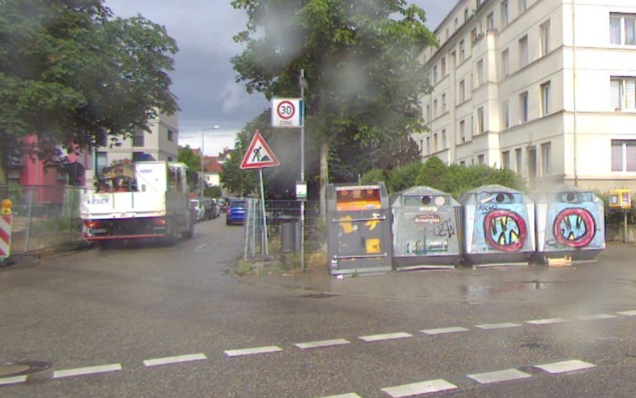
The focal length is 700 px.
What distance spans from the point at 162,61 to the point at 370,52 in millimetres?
10827

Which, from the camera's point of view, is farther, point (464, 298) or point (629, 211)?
point (629, 211)

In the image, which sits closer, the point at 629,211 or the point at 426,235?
the point at 426,235

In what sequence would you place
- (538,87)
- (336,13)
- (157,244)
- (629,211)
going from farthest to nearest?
1. (538,87)
2. (157,244)
3. (629,211)
4. (336,13)

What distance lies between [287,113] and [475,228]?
15.2ft

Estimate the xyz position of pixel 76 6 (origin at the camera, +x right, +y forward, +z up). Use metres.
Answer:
(-8.75, 27.57, 6.85)

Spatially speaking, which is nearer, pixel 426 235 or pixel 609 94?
pixel 426 235

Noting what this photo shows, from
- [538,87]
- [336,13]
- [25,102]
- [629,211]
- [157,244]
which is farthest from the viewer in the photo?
[538,87]

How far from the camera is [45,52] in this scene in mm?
22450

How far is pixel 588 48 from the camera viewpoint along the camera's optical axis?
1252 inches

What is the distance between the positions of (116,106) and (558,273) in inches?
679

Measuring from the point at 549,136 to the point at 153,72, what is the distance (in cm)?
1868

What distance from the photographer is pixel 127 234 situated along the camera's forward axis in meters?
24.2

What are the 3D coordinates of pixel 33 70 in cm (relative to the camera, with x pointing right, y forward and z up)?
(-871, 2359, 389)

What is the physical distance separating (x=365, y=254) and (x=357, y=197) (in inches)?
44.4

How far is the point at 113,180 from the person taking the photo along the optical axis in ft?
80.8

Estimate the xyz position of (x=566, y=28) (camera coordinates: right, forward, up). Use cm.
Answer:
(1180, 3174, 783)

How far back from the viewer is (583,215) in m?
14.0

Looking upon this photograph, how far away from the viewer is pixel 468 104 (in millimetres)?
49854

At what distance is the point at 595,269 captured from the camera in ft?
46.2

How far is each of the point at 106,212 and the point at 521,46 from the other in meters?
24.6

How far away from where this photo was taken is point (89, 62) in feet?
75.0

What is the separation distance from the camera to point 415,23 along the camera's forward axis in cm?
1471
